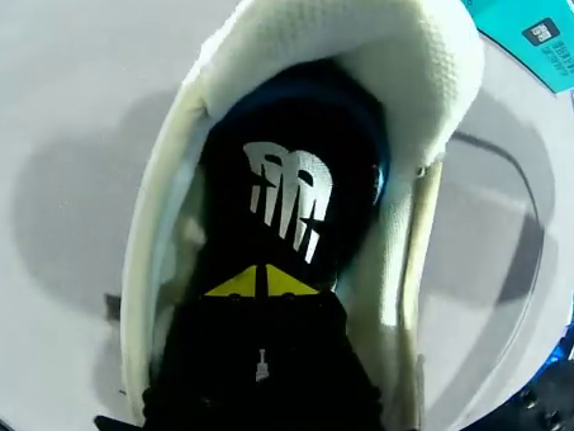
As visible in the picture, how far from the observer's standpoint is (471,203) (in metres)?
0.193

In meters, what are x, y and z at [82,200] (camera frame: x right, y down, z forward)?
(-0.112, -0.003, 0.118)

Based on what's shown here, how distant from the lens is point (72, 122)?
0.368ft

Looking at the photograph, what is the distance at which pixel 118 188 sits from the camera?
124 mm

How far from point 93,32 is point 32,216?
0.410 feet

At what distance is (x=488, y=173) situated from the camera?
7.89 inches

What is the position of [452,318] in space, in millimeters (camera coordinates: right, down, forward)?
(147, 97, 193)

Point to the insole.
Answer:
(288,197)

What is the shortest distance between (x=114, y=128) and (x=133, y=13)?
0.082 meters

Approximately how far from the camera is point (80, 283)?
4.68 inches

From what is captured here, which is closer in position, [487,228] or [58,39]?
[58,39]

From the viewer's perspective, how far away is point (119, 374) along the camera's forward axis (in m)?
0.126

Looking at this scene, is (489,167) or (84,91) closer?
(84,91)

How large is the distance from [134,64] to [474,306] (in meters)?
0.334

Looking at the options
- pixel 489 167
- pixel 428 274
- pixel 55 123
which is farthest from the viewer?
pixel 489 167

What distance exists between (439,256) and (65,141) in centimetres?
26.5

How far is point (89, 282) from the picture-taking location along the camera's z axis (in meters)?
0.121

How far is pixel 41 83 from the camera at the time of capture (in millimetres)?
101
